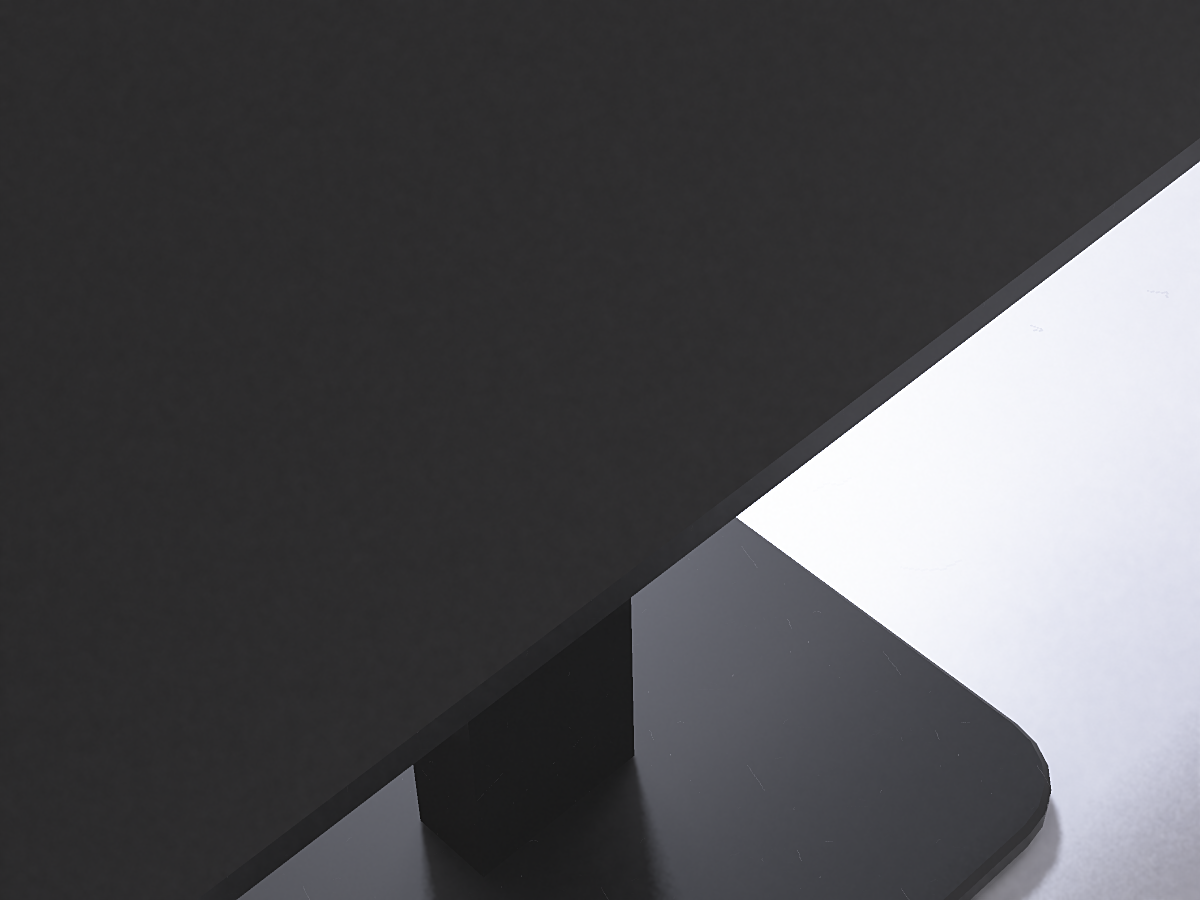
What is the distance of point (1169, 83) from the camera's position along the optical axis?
2.202 ft

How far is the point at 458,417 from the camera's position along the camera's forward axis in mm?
515

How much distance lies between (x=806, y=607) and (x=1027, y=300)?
156 mm

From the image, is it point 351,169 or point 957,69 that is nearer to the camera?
point 351,169

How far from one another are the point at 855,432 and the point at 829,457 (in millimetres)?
13

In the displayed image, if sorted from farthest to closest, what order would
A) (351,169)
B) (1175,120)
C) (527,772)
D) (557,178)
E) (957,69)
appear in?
(1175,120)
(527,772)
(957,69)
(557,178)
(351,169)

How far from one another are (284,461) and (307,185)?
6.2cm

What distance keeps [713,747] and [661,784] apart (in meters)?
0.019

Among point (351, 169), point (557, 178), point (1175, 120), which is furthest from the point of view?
point (1175, 120)

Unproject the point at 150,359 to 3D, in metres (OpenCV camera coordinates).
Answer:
(-0.078, -0.016, 0.437)

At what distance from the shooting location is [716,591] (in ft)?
2.357

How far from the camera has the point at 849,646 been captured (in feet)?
2.309

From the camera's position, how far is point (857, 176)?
1.899 feet

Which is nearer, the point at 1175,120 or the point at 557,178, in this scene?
the point at 557,178

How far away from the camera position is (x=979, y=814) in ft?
2.180

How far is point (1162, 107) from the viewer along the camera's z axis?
0.676 meters

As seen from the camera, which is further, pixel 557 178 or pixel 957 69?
pixel 957 69

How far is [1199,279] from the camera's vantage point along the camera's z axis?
0.816 meters

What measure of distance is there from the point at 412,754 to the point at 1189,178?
1.311ft

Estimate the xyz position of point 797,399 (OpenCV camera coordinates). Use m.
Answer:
(0.048, -0.012, 0.616)

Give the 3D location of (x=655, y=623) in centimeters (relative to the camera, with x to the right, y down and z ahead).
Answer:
(1.6, 4.9, 71.1)

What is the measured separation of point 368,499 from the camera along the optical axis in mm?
507

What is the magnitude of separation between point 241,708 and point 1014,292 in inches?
10.27
